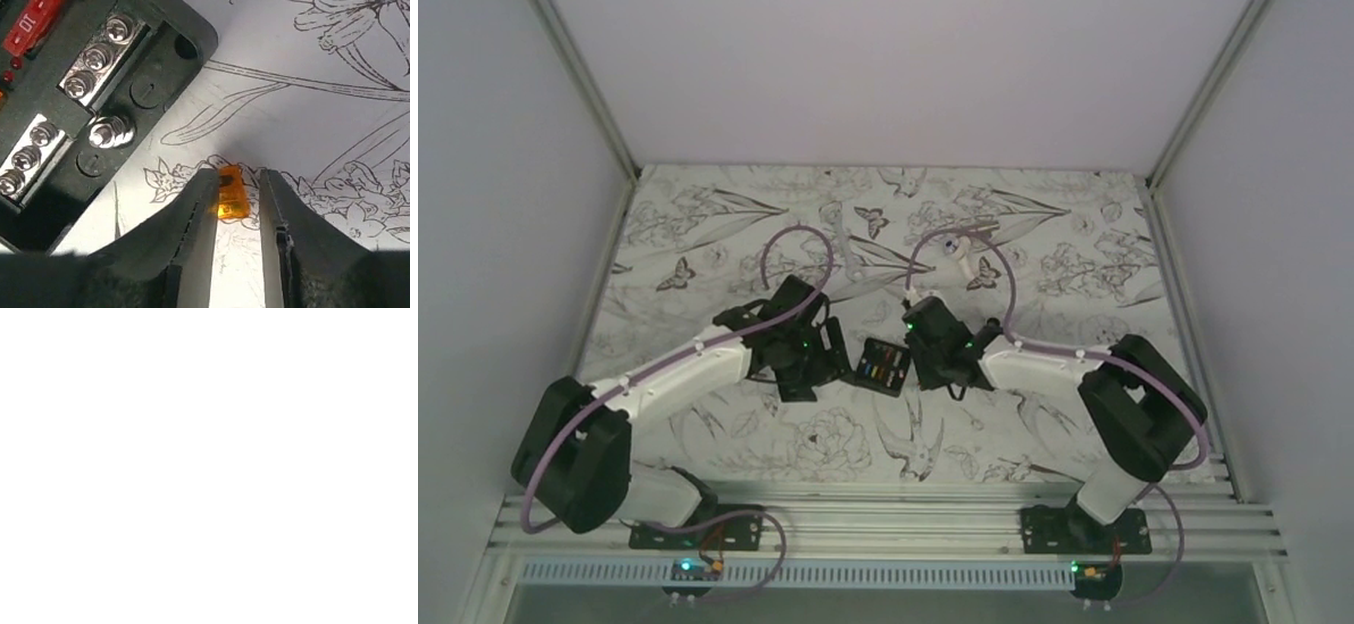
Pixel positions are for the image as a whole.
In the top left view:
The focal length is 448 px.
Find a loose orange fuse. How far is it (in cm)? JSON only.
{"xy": [232, 194], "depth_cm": 15.2}
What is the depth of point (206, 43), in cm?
12.0
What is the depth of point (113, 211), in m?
0.16
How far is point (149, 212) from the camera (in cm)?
16.3
